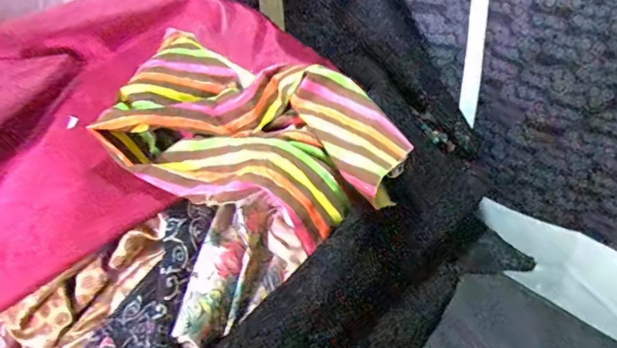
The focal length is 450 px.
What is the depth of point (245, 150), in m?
0.49
